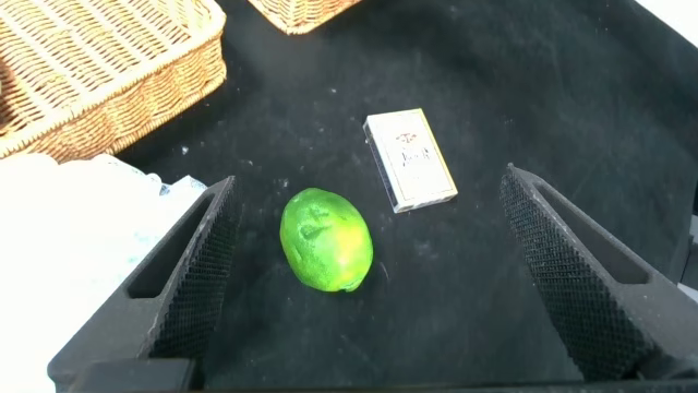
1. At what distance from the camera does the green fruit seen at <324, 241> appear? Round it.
It's roughly 24 cm from the lens.
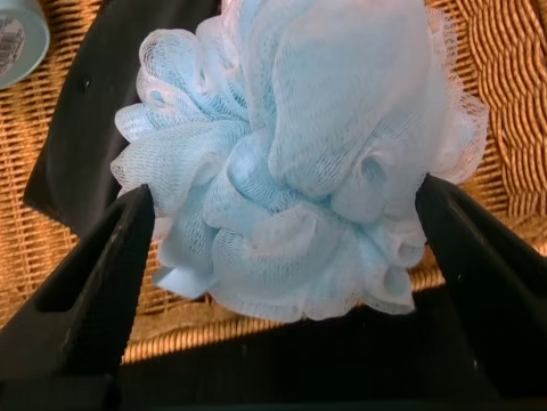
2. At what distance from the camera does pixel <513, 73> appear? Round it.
It's roughly 23 cm from the lens.
